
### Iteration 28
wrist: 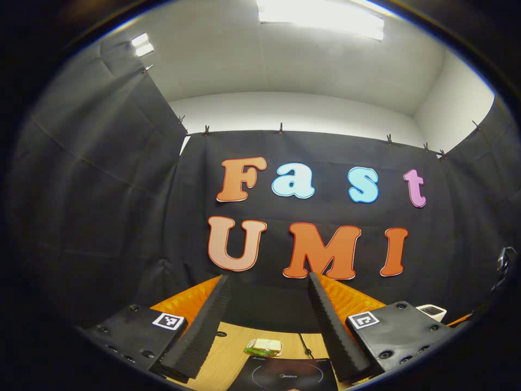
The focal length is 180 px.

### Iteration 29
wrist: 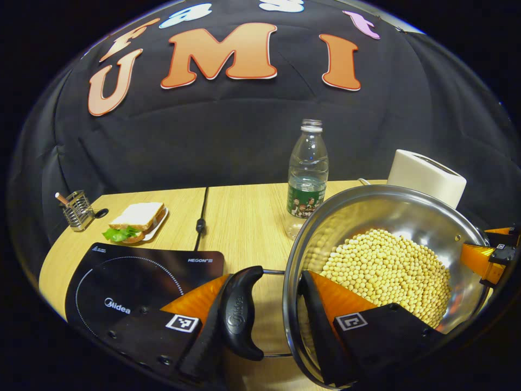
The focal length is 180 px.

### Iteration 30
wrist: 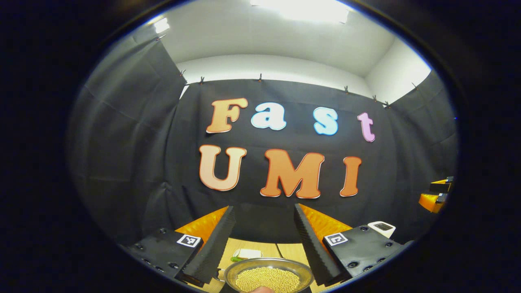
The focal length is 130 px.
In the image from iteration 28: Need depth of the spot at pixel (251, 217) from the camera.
32.9 inches from the camera.
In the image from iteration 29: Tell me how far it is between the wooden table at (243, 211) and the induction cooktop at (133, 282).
Close to 11.7 inches.
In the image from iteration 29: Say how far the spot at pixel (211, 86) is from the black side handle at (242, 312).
About 22.9 inches apart.
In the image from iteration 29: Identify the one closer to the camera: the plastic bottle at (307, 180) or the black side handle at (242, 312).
The black side handle, by the look of it.
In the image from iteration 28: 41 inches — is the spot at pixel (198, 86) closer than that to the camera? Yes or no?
No
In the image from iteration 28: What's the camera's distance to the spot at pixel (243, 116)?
Approximately 79.8 inches.
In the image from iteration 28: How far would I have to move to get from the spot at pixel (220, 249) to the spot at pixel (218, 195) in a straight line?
~12.6 inches
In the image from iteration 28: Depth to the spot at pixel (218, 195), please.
About 36.1 inches from the camera.
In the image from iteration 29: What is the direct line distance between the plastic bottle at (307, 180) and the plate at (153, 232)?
Close to 12.7 inches.
